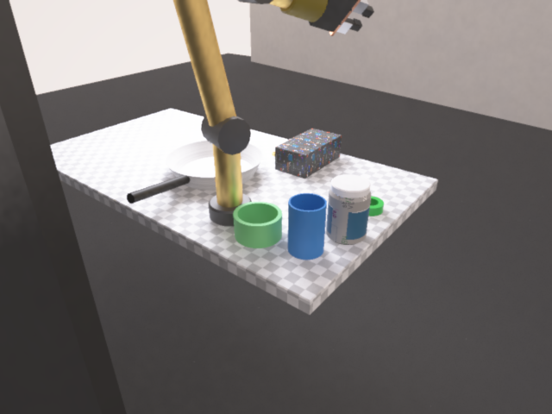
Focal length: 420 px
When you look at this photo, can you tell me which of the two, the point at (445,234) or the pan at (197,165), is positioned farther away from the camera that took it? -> point at (445,234)
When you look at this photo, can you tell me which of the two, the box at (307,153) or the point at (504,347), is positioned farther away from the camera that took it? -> point at (504,347)
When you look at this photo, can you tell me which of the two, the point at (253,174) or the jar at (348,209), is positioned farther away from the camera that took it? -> point at (253,174)
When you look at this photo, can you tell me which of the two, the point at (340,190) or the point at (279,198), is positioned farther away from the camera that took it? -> point at (279,198)
